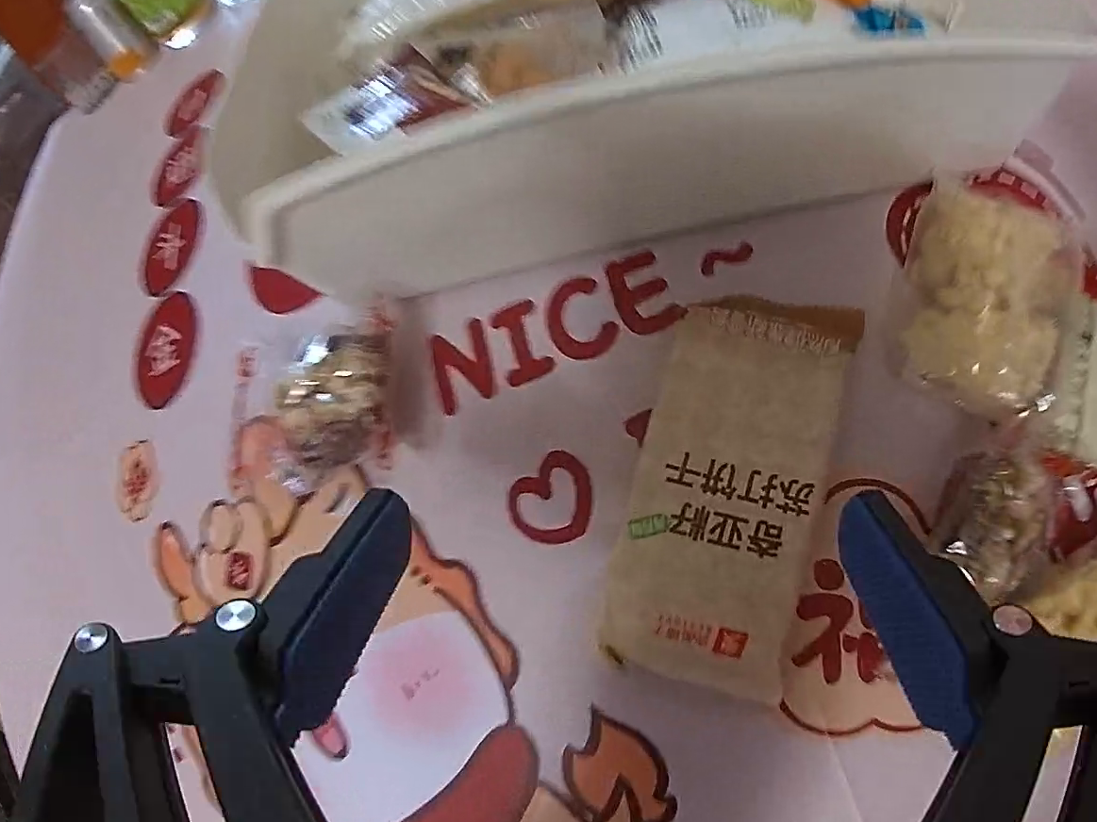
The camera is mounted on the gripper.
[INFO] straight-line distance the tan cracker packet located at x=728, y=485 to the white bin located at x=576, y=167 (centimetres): 10
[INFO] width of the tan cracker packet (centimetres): 6
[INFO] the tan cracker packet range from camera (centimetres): 16
